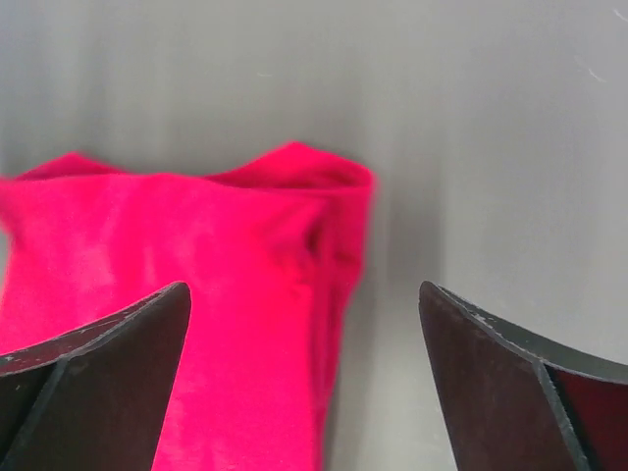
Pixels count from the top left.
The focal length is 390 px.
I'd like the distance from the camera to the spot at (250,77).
8.6 in
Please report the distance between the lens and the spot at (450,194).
7.8 in
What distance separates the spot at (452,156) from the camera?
7.8 in
